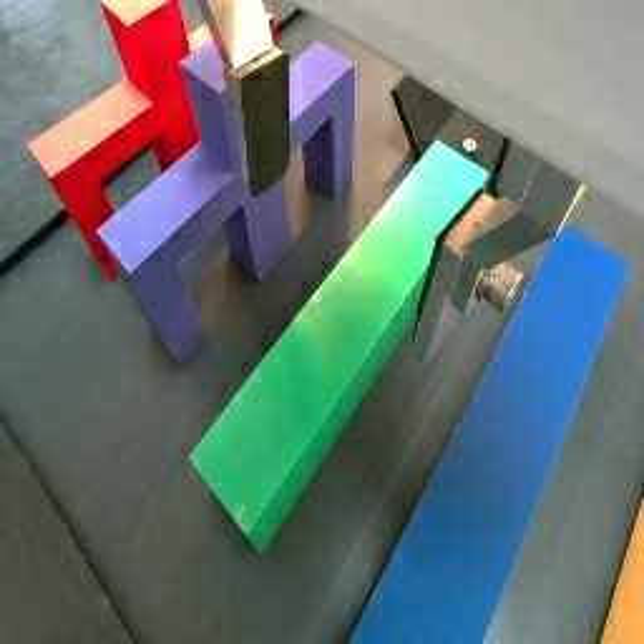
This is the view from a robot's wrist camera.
Say the depth of the spot at pixel (423, 579). Roughly is fine.
That's 15 cm.
whats closer to the camera the spot at pixel (157, 366) or the spot at pixel (54, 250)
Going with the spot at pixel (157, 366).
How far apart, point to point, are the spot at pixel (157, 366) and the spot at pixel (54, 250)? Roughly is fine.
Around 11 cm, point to point.
Which one is farther, camera-wise: the spot at pixel (559, 532) or the spot at pixel (79, 303)?
I think the spot at pixel (79, 303).
